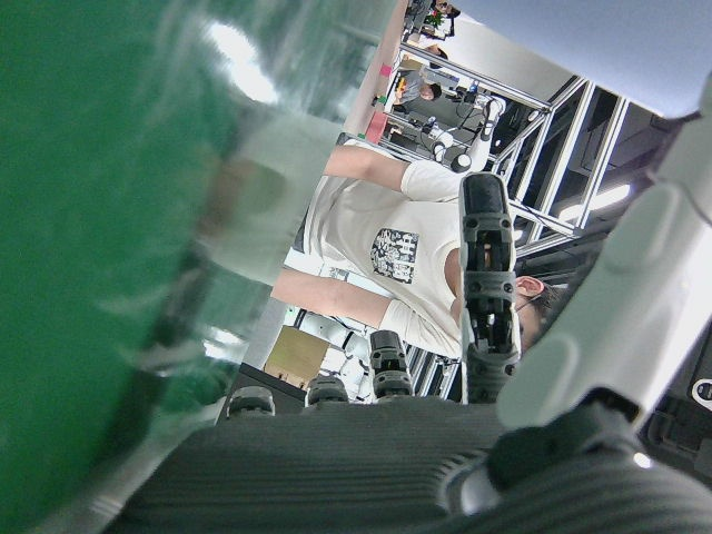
Q: What is the depth value of the surface at (x=226, y=32), in m? No need to be exact. Digits only.
A: 0.08
Q: Camera distance of the surface at (x=424, y=402), in m? No need to be exact. Digits only.
A: 0.11
Q: Between the surface at (x=88, y=397) and the surface at (x=348, y=251), how much farther out is the latter, in m? No need to be exact. Digits only.
A: 1.25
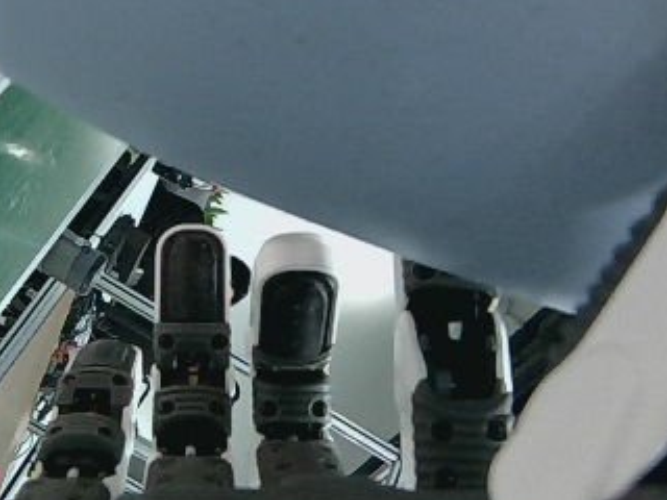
Q: What is the depth value of the surface at (x=144, y=94), in m? No need to be exact. Digits only.
A: 0.13
Q: Camera distance of the surface at (x=590, y=171), in m? No need to be exact. Digits only.
A: 0.12
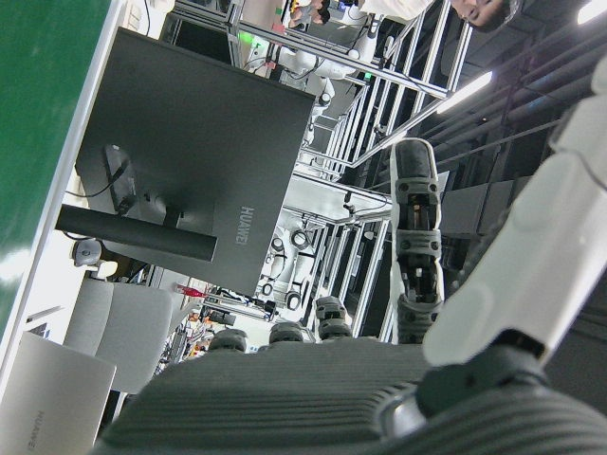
Q: What is the depth value of the surface at (x=131, y=136), in m? No need to be exact. Digits only.
A: 0.59
Q: Camera distance of the surface at (x=312, y=374), in m? No need to be exact. Digits only.
A: 0.09
